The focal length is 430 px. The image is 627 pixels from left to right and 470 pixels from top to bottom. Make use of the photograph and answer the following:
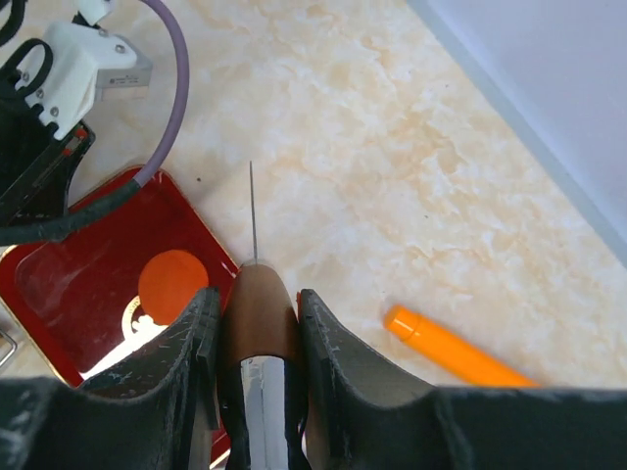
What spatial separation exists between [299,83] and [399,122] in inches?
4.24

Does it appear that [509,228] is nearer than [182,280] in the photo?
No

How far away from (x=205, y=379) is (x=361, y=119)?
37.7 cm

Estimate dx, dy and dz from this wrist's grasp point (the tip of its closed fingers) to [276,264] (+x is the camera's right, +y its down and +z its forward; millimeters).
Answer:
(-16, 6, 239)

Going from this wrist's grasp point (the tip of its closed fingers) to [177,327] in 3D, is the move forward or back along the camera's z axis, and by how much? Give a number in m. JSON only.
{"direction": "back", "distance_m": 0.044}

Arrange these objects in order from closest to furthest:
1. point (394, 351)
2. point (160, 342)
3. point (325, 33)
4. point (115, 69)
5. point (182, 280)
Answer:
1. point (160, 342)
2. point (115, 69)
3. point (182, 280)
4. point (394, 351)
5. point (325, 33)

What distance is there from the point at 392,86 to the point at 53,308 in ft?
1.251

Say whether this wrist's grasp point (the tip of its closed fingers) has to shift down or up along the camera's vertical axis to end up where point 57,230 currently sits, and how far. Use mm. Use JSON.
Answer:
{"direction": "up", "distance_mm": 24}

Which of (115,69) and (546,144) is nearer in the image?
(115,69)

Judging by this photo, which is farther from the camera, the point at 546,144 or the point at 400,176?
the point at 546,144

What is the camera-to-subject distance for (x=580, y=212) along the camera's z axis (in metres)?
0.473

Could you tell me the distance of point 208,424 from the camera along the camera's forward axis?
9.1 cm

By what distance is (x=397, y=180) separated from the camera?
42.7cm

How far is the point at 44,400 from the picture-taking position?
3.1cm

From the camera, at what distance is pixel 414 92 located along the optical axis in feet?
1.462

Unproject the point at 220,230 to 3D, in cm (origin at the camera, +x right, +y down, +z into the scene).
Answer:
(-8.4, -0.4, 37.8)

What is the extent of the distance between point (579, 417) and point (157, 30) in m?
0.444

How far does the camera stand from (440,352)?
387mm

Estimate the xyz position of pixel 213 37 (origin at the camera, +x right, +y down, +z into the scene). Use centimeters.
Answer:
(-9.7, -19.1, 40.1)

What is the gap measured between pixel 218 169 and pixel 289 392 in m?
0.314

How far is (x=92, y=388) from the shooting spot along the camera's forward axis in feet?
0.209

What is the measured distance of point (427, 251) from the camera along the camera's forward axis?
42.5 centimetres

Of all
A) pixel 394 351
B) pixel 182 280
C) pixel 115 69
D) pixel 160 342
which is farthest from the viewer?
pixel 394 351

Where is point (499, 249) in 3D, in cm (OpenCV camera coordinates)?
(18.6, 1.4, 44.4)

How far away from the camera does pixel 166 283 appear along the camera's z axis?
35.3 cm

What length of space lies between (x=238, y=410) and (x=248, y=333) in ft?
0.068

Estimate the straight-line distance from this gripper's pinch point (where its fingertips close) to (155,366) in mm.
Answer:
71
